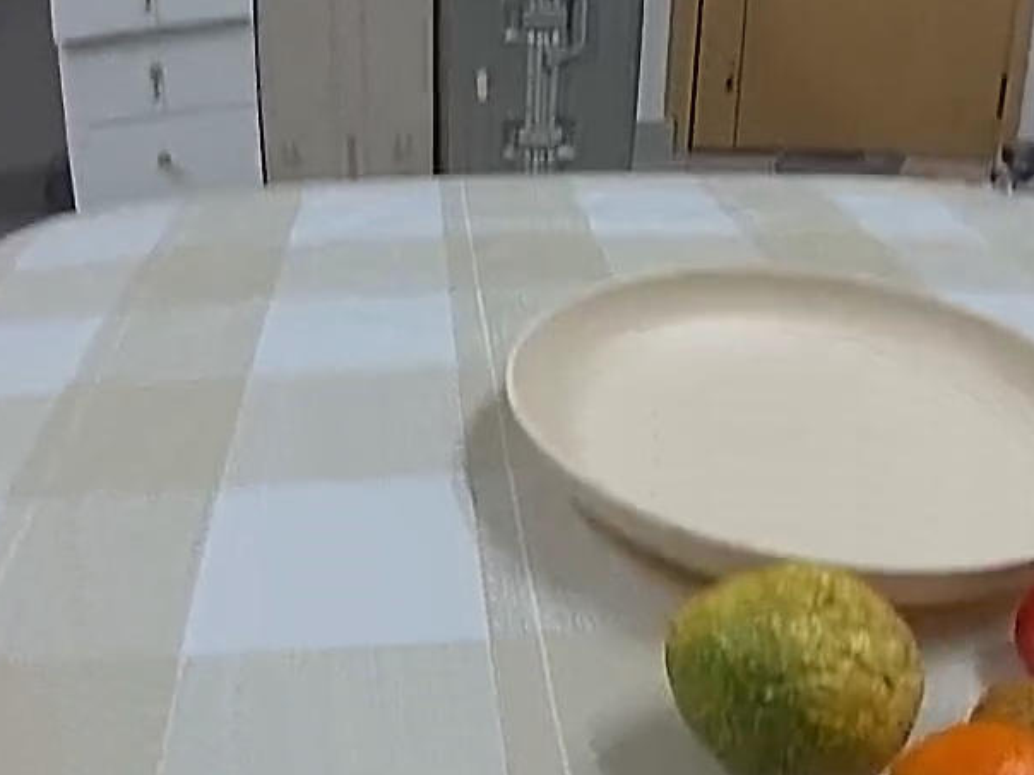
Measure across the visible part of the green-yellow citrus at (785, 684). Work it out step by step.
Real span ≈ 4.6 cm
Edges: (710, 755), (882, 595)
Span in pixels = √((882 - 710)² + (755 - 595)²) = 235 px
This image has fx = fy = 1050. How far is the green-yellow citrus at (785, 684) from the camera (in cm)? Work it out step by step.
Depth = focal length × real span / span in pixels = 1050 × 4.6 / 235 = 20.6 cm
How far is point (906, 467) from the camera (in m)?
0.33
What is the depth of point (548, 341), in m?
0.34
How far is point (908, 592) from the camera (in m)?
0.25
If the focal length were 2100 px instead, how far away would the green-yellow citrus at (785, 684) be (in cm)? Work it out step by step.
Depth = focal length × real span / span in pixels = 2100 × 4.6 / 235 = 41.1 cm
